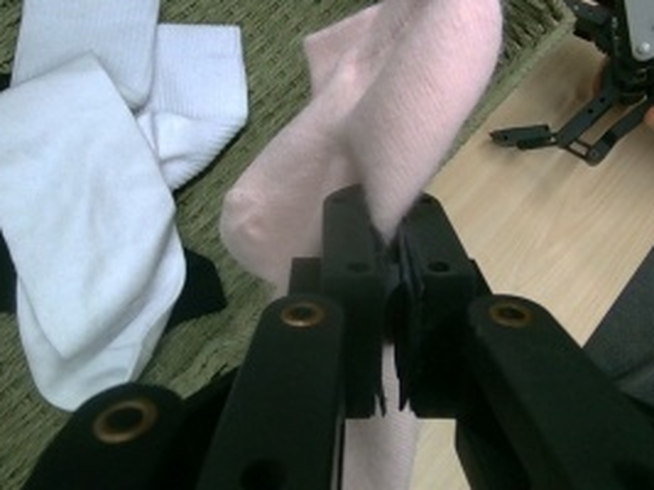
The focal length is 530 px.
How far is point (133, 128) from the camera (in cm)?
27.0
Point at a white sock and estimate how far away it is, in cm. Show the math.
Position in the image: (50, 145)
Edge pixels: (14, 88), (139, 368)
Size in pixels = sqrt((139 - 14)^2 + (368 - 88)^2) = 307 px
Real size ≈ 14.9 cm
Depth = focal length * real size / size in pixels = 530 * 14.9 / 307 = 25.7 cm
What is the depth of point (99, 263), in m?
0.249
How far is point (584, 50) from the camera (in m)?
0.423
